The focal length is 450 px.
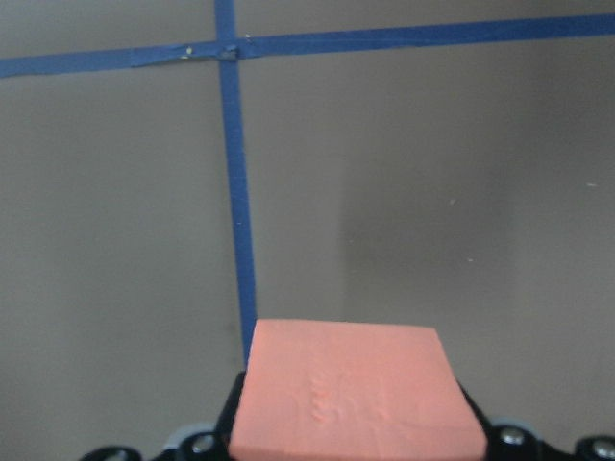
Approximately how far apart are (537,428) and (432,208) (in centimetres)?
13.8

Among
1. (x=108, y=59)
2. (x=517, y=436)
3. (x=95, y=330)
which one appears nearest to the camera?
(x=517, y=436)

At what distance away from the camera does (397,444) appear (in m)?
0.104

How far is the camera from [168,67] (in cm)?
22.9

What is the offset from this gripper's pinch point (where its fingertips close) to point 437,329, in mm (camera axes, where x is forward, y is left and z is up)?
(83, -58, 5)

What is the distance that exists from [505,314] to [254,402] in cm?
17.4

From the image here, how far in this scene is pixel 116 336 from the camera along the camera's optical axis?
25.1 cm

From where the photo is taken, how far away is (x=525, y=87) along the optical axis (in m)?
0.223

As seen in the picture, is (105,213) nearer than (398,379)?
No

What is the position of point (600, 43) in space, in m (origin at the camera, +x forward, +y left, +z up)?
(0.219, -0.144, 0.093)

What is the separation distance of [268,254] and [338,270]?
3.9cm

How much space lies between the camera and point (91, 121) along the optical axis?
235 mm

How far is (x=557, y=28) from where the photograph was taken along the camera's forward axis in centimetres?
21.9

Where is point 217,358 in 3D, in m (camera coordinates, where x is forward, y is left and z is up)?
(0.251, 0.051, -0.071)

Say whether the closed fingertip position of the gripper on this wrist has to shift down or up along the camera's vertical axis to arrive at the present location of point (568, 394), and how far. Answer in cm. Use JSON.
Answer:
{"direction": "down", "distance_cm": 3.2}

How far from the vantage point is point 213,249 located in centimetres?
24.2

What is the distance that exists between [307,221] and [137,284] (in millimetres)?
100

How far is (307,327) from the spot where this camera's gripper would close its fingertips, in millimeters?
32

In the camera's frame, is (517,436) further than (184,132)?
No

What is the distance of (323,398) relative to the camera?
0.116 metres

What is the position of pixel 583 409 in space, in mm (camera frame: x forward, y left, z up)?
(246, -153, -99)

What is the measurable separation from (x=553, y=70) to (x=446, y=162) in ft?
0.225

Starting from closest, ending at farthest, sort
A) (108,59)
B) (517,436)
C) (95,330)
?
1. (517,436)
2. (108,59)
3. (95,330)

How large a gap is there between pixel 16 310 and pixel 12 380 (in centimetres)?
4.3

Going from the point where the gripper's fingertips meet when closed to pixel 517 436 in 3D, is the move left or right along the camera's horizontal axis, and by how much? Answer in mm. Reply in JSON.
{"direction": "right", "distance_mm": 38}

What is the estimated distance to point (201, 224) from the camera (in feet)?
0.788
